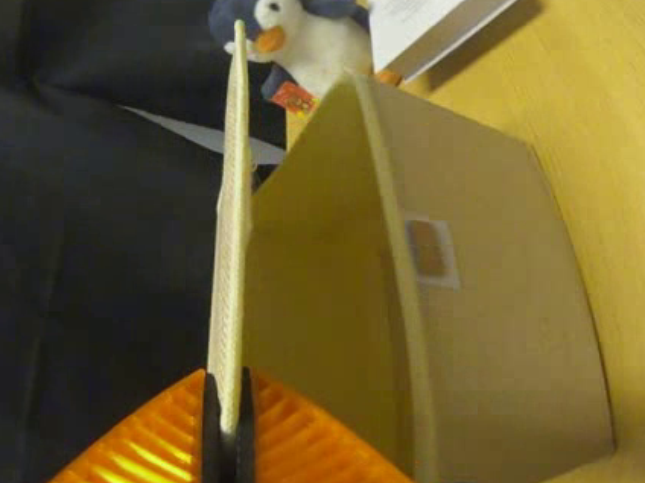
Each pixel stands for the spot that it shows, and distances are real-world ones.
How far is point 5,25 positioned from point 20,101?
20.3cm

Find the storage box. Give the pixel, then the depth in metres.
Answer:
(452, 295), 0.217 metres

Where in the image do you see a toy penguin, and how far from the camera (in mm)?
[295,31], 486 mm

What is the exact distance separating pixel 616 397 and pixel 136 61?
1.05 metres

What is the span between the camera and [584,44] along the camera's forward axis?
31.7cm

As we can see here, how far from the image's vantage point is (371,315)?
0.42 meters

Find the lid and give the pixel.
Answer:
[231,222]

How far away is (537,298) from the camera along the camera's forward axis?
0.843 feet

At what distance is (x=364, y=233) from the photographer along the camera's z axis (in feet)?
1.42

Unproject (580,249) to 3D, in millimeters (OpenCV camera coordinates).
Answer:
(178, 12, 311)

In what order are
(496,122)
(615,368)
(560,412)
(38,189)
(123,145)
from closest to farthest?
(560,412), (615,368), (496,122), (38,189), (123,145)

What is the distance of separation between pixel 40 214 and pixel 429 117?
837 millimetres

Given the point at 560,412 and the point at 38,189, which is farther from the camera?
the point at 38,189

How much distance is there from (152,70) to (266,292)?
2.654 ft

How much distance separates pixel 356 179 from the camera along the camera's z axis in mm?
365

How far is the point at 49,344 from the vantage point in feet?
2.57

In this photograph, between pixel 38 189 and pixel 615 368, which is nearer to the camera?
pixel 615 368

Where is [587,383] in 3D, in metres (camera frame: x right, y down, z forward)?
(0.157, 0.098, 0.251)

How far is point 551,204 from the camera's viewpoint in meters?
0.33

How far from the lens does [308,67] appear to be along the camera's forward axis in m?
0.53
